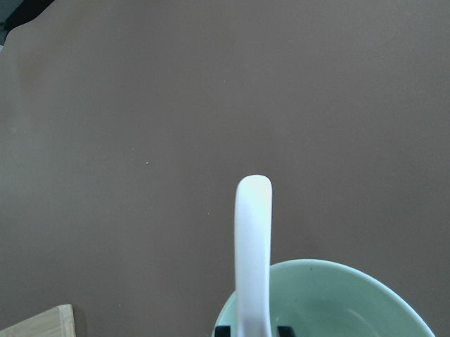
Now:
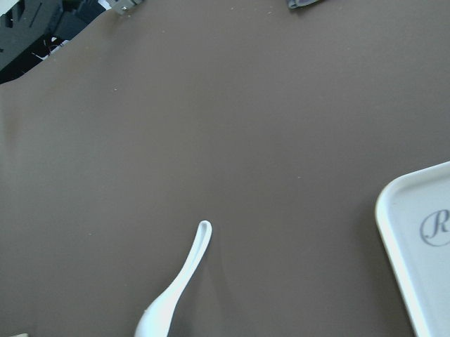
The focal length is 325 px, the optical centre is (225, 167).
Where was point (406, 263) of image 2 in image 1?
out of view
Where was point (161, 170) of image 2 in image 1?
[240, 64]
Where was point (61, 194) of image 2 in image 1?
[101, 127]
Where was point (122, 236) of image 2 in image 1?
[193, 156]
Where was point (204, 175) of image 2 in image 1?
[309, 53]
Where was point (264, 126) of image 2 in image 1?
out of view
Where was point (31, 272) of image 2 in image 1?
[69, 226]
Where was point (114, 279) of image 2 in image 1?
[187, 212]
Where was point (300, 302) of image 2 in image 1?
out of view
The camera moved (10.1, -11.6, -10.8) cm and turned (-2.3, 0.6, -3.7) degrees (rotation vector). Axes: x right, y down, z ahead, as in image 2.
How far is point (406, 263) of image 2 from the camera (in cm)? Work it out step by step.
Match in image 1: out of view, so can't triangulate
Estimated depth ≈ 27.1 cm
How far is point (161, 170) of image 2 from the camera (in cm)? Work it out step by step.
Match in image 1: (240, 64)
Lens distortion: small
Corrected for the turn = (240, 64) rotated by (2.3, -0.6, 3.7) degrees = (244, 51)
Shift in y = 51 - 170 = -119 px
Pixels from centre = 51 - 167 = -116 px
Depth = (focal length * move down - pixels from centre * move ahead) / shift = (325 * (-11.6) - (-116) * (-10.8)) / (-119) = (-3770 - 1252.8) / (-119) = -5022.8 / (-119) = 42.2 cm
